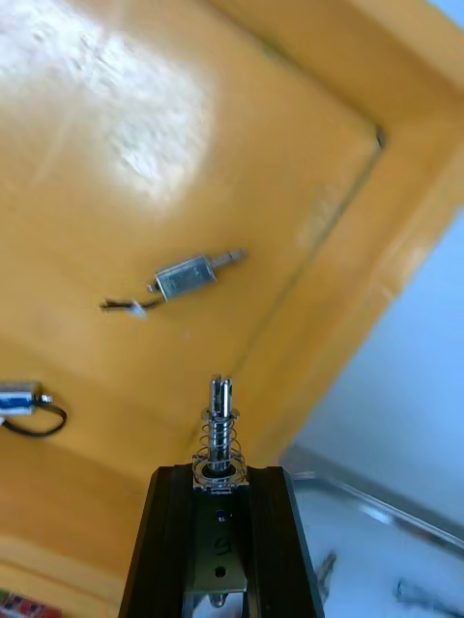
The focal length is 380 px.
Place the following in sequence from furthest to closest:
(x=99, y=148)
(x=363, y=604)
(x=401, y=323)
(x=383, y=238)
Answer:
(x=363, y=604)
(x=401, y=323)
(x=99, y=148)
(x=383, y=238)

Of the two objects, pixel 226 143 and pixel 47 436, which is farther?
pixel 47 436

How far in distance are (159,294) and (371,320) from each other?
0.391 feet

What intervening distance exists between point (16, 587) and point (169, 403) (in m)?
0.121

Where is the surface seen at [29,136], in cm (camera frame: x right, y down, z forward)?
(-10.2, -8.6, 19.8)

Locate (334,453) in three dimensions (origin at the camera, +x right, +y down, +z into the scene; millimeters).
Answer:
(78, 107, 263)

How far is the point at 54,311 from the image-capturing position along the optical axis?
22.4 cm

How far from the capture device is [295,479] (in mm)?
265

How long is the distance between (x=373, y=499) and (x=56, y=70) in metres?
0.337

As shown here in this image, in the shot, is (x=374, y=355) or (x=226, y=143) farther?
(x=374, y=355)

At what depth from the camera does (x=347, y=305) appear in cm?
16.8

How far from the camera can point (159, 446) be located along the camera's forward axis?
9.97 inches

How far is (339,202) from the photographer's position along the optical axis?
21.7 cm

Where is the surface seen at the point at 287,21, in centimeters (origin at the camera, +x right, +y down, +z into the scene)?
(3.0, -12.7, 17.1)

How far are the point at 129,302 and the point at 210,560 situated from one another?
15.7 cm

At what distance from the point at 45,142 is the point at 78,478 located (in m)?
0.200

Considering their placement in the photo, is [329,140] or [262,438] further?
[329,140]

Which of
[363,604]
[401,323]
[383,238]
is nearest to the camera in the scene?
[383,238]

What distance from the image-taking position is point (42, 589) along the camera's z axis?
0.197 m

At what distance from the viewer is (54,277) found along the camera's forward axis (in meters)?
0.218

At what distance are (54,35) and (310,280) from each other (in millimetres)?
183

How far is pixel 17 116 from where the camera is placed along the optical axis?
195 millimetres

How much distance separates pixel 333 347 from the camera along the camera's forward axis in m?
0.169
